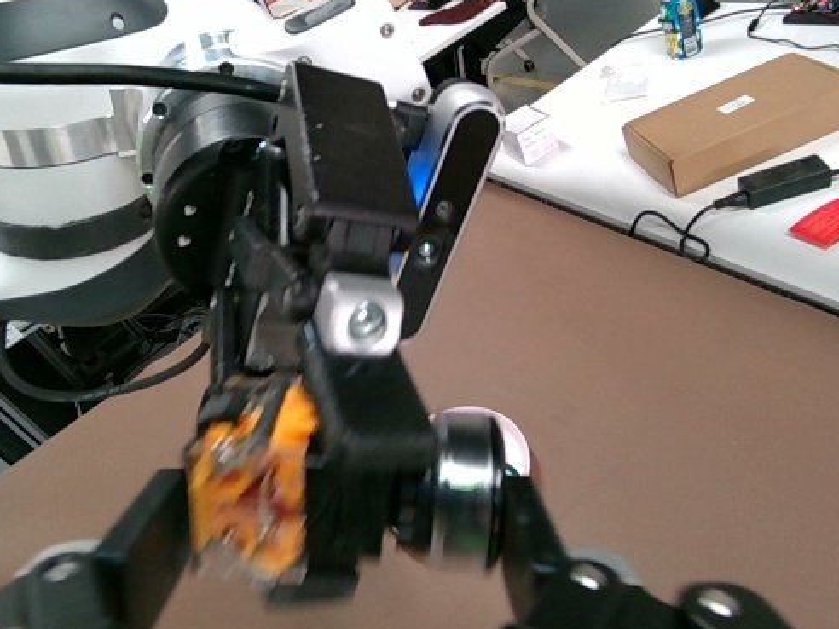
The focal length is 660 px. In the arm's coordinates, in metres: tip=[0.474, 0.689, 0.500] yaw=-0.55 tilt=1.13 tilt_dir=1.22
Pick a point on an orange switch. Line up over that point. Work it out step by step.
Orange switch: at (254, 478)
Going straight down, the gripper lands at: (349, 500)
Offset right in the picture ≈ -0.004 m
Offset up in the picture ≈ -0.016 m (as if seen from straight overhead; perspective puts the point's pixel above the landing spot)
Picture right, in the arm's axes = (cos(yaw), sin(yaw)) = (cos(-0.55), sin(-0.55)) = (0.853, -0.523)
Picture up, in the arm's axes = (-sin(yaw), cos(yaw)) = (0.523, 0.853)
Move = offset right × picture right + offset up × picture up = -0.004 × (0.853, -0.523) + (-0.016) × (0.523, 0.853) = (-0.012, -0.012) m
Goal = tip + move = (0.474, 0.689) + (-0.012, -0.012) = (0.462, 0.677) m
Distance to move = √((-0.012)² + (-0.012)²) = 0.017 m
Lined up to begin with (within 0.02 m)? 0.017 < 0.02, so yes
